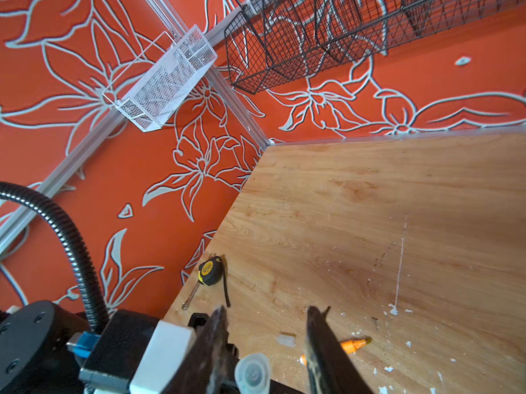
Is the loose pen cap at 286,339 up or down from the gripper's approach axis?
down

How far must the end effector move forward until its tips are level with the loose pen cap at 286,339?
20.3 cm

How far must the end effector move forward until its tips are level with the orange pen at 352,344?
15.2 cm

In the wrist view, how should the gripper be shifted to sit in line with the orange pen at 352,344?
right by 14.3 cm, then down by 27.8 cm

